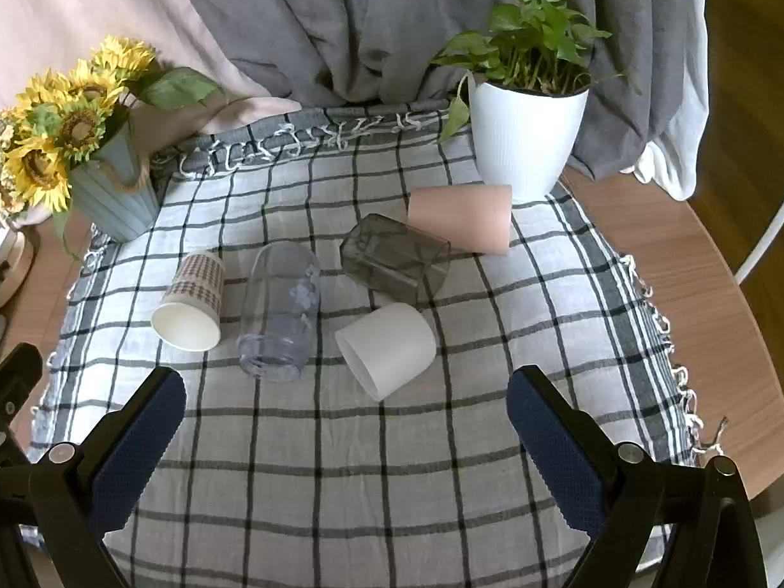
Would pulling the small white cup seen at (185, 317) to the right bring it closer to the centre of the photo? Yes
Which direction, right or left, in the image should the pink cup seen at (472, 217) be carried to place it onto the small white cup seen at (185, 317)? Left
